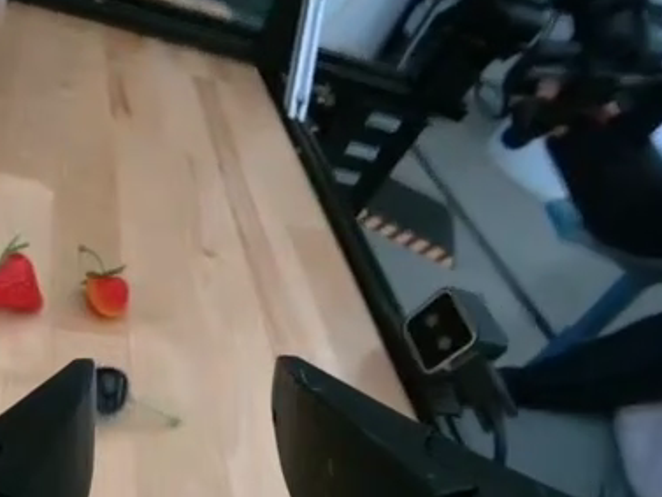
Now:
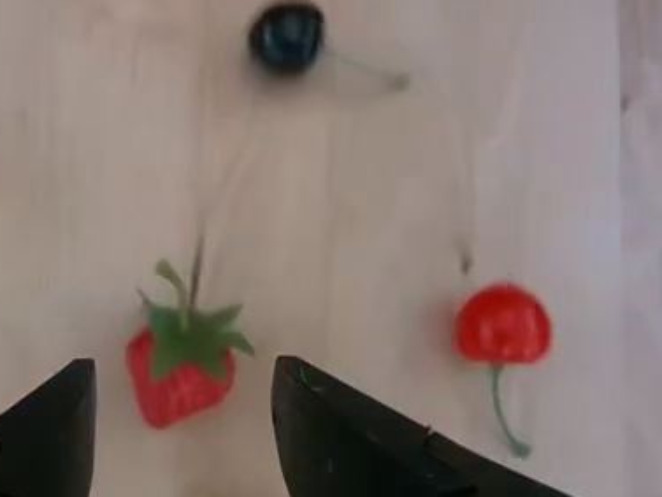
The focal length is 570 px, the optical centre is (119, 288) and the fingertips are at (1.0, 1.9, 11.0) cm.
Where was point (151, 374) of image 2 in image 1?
out of view
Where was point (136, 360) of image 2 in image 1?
out of view
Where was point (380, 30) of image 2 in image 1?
[161, 388]
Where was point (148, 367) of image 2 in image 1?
out of view
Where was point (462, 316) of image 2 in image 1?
out of view
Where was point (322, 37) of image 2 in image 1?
[127, 391]
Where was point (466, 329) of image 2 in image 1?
out of view
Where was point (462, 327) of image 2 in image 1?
out of view
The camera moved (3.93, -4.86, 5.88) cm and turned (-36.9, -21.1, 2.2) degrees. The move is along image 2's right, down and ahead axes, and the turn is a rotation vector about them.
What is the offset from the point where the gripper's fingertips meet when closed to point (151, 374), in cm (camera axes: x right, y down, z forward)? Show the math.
In image 1: out of view, so can't triangulate
Depth by eye: about 16.1 cm
Right of the camera = (x - centre x) * depth / focal length = (151 - 119) * 16.1 / 570 = 0.9 cm
Down from the camera = (y - centre y) * depth / focal length = (374 - 288) * 16.1 / 570 = 2.4 cm
Offset = (right, down, depth) - fingertips = (0.9, 2.4, 16.1) - (1.0, 1.9, 11.0) = (-0.1, 0.5, 5.1) cm
Is that point where the fingertips would close? no
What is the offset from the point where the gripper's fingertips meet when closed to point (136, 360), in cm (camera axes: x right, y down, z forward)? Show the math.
In image 1: out of view, so can't triangulate
Depth by eye: about 16.9 cm
Right of the camera = (x - centre x) * depth / focal length = (136 - 119) * 16.9 / 570 = 0.5 cm
Down from the camera = (y - centre y) * depth / focal length = (360 - 288) * 16.9 / 570 = 2.1 cm
Offset = (right, down, depth) - fingertips = (0.5, 2.1, 16.9) - (1.0, 1.9, 11.0) = (-0.5, 0.2, 5.9) cm
Is that point where the fingertips would close? no
